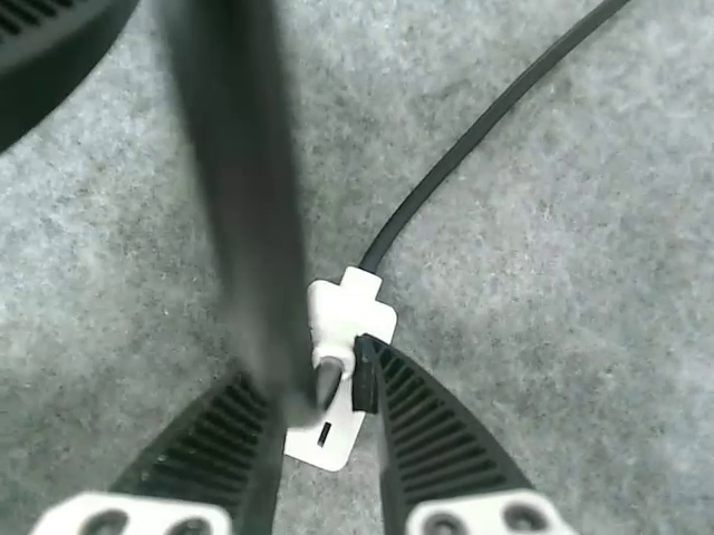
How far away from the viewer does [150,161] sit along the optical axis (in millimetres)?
157

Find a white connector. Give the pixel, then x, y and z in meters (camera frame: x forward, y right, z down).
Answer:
(348, 315), at (0.140, -0.006, 0.013)

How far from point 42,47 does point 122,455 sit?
0.13 meters

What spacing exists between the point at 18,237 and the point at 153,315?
4.8 centimetres

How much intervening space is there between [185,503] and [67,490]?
0.12m

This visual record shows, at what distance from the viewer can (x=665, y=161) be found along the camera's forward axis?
16.0 cm

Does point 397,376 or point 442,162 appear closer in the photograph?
point 397,376

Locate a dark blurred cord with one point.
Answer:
(240, 167)

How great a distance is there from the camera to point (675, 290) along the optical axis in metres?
0.16

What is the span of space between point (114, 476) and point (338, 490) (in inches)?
2.80

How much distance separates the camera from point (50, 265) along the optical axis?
15.7cm

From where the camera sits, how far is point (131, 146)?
0.16m

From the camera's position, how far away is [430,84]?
158mm

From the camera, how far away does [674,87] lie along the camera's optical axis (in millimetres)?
160

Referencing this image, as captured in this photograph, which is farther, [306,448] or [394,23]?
[394,23]

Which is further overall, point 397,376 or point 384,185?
point 384,185

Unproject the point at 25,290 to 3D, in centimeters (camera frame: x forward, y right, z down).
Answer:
(15.7, -10.7, 0.7)

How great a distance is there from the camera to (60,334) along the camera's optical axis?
15.8 centimetres

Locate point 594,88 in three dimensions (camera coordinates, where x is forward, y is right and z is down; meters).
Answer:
(0.159, 0.071, -0.057)
